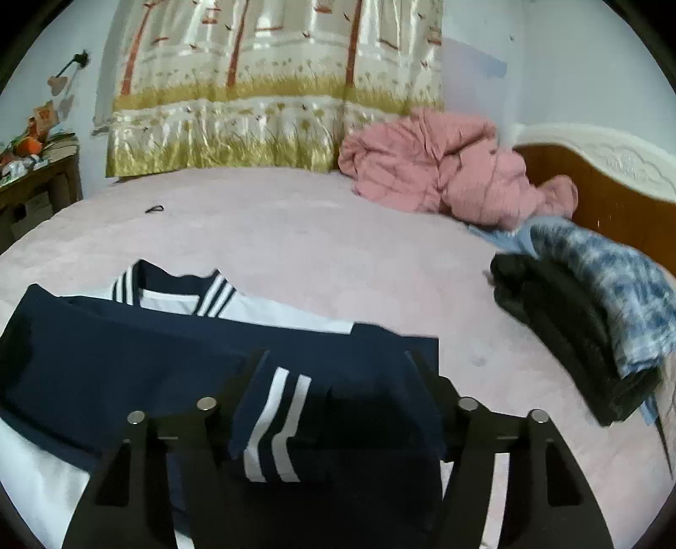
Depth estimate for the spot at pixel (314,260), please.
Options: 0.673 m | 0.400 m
0.400 m
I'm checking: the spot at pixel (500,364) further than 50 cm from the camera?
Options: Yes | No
No
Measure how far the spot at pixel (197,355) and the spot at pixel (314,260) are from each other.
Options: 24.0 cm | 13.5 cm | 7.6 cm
24.0 cm
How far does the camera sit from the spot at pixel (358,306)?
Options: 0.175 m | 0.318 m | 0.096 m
0.318 m
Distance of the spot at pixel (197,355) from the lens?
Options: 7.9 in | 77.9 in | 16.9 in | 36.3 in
7.9 in
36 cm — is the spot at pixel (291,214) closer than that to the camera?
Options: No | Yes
No
